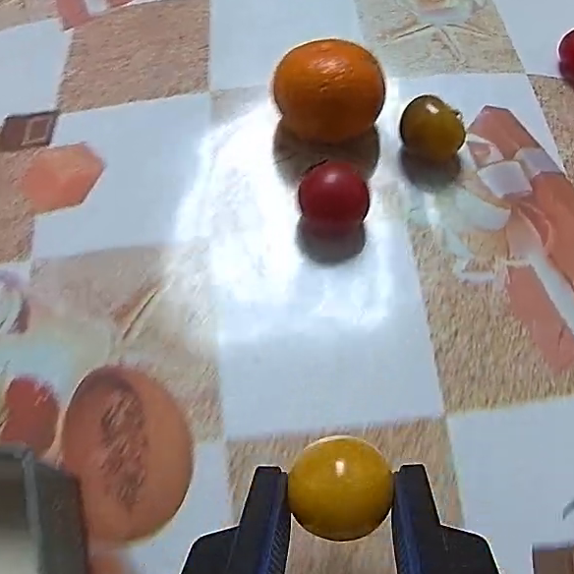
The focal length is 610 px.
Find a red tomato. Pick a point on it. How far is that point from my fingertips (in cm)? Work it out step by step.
Where the fingertips would meet: pixel (340, 486), depth ≈ 13.1 cm
Red tomato: pixel (332, 195), depth ≈ 17.9 cm
Forward = object depth - fingertip depth = 17.9 - 13.1 = 4.8 cm
Right of the fingertips ≈ -0.2 cm
Down from the fingertips ≈ -7.5 cm
Total distance = √(forward² + right² + down²) = √(4.8² + (-0.2)² + (-7.5)²) = 8.9 cm
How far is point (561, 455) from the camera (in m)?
0.170
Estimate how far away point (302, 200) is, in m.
0.182
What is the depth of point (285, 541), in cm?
10.9
